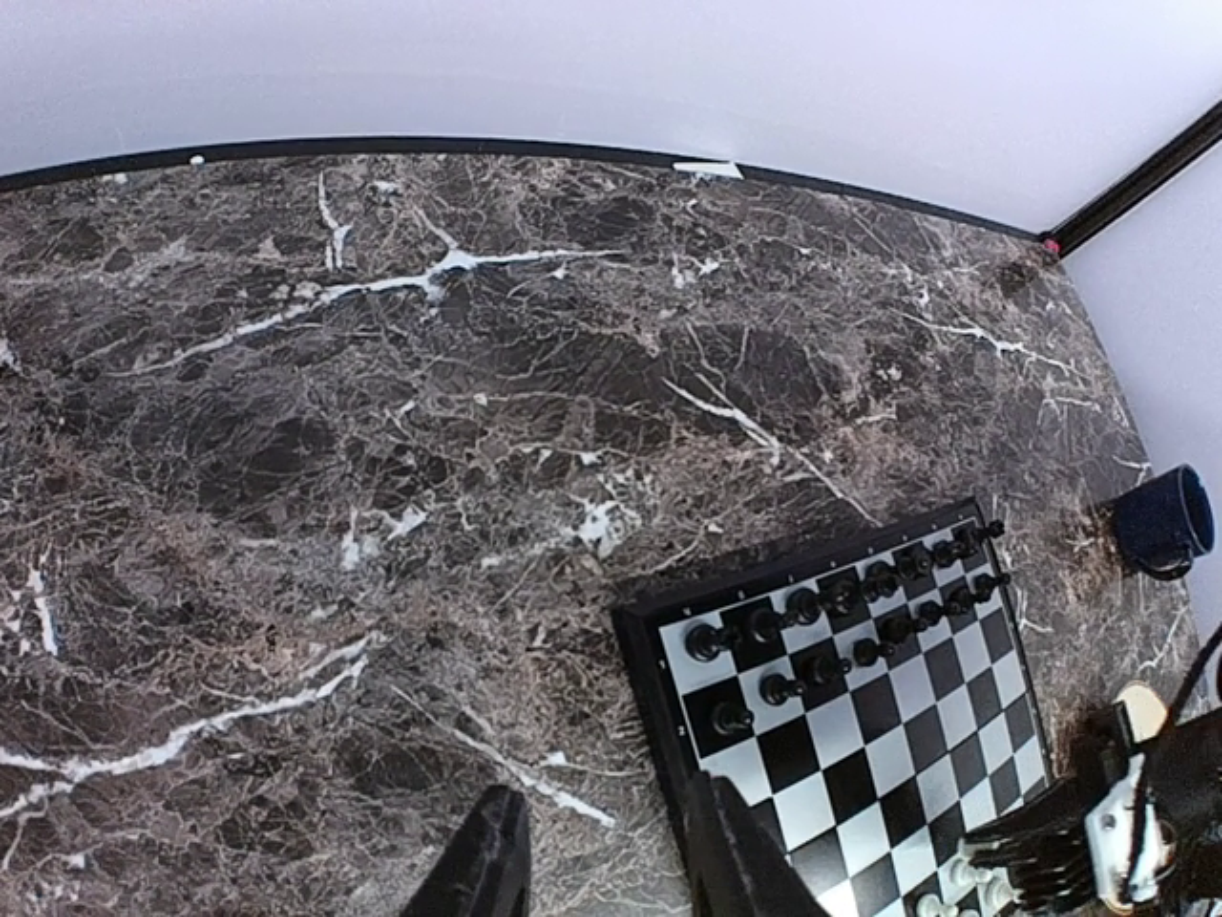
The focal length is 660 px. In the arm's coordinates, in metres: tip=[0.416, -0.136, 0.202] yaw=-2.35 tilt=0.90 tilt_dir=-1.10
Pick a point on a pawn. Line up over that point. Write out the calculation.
Pawn: pixel (778, 688)
Spot straight below the gripper: (446, 758)
Gap right in the picture ≈ 0.149 m
Gap up in the picture ≈ 0.030 m
Picture right, in the arm's axes = (cos(yaw), sin(yaw)) = (cos(-2.35), sin(-2.35)) = (-0.703, -0.711)
Picture up, in the arm's axes = (-sin(yaw), cos(yaw)) = (0.711, -0.703)
Move = gap right × picture right + gap up × picture up = 0.149 × (-0.703, -0.711) + 0.030 × (0.711, -0.703) = (-0.083, -0.127) m
Target = tip + move = (0.416, -0.136) + (-0.083, -0.127) = (0.333, -0.263) m
Distance to move = √((-0.083)² + (-0.127)²) = 0.152 m
Lined up to begin with (within 0.02 m)? 0.152 ≥ 0.02, so no
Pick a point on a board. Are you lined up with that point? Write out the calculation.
Board: pixel (867, 774)
Spot straight below the gripper: (446, 758)
Gap right in the picture ≈ 0.212 m
Gap up in the picture ≈ -0.020 m
Picture right, in the arm's axes = (cos(yaw), sin(yaw)) = (cos(-2.35), sin(-2.35)) = (-0.703, -0.711)
Picture up, in the arm's axes = (-sin(yaw), cos(yaw)) = (0.711, -0.703)
Move = gap right × picture right + gap up × picture up = 0.212 × (-0.703, -0.711) + (-0.020) × (0.711, -0.703) = (-0.163, -0.137) m
Target = tip + move = (0.416, -0.136) + (-0.163, -0.137) = (0.253, -0.273) m
Distance to move = √((-0.163)² + (-0.137)²) = 0.213 m
Lined up (within 0.02 m)? 0.213 ≥ 0.02, so no
